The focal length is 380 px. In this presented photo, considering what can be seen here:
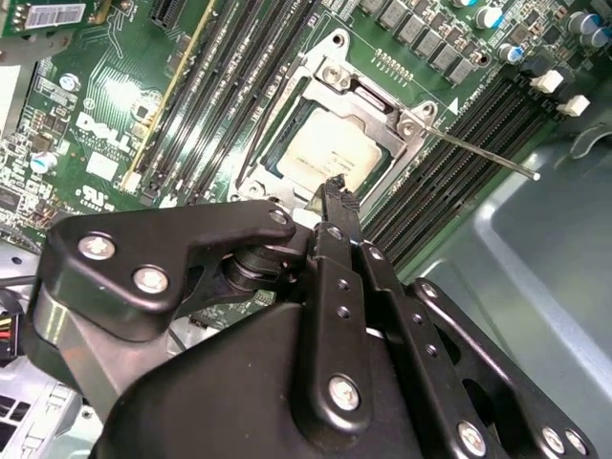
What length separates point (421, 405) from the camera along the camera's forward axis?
74mm

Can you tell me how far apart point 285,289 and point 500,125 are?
14.5 centimetres

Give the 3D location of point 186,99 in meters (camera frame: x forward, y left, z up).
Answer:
(0.177, 0.055, 0.059)

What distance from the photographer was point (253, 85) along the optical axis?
0.575 feet

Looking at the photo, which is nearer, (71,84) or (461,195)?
(71,84)

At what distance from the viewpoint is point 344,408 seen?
0.062m

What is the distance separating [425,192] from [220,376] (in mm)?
169

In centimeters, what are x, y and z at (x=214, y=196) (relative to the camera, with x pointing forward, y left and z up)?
(20.6, 4.9, 1.6)

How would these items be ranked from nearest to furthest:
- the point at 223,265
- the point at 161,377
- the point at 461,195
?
the point at 161,377 < the point at 223,265 < the point at 461,195

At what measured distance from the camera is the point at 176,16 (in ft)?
0.516

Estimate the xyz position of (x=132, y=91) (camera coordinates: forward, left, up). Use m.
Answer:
(0.176, 0.080, 0.063)

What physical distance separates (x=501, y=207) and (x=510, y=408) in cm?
14.5

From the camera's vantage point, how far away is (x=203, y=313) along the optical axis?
9.81 inches

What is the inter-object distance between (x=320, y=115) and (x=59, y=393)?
0.227 m

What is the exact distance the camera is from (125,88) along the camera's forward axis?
0.574 feet

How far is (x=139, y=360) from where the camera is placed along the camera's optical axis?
0.218 ft

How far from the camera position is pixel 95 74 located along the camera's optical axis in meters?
0.171

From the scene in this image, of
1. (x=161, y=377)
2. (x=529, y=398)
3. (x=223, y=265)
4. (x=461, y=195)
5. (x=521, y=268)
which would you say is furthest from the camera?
(x=461, y=195)

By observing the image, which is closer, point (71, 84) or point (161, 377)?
point (161, 377)

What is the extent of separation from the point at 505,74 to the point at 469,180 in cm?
5.5

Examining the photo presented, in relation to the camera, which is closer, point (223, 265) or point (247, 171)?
point (223, 265)

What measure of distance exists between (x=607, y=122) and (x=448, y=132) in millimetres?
70

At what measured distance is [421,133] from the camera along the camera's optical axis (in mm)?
190
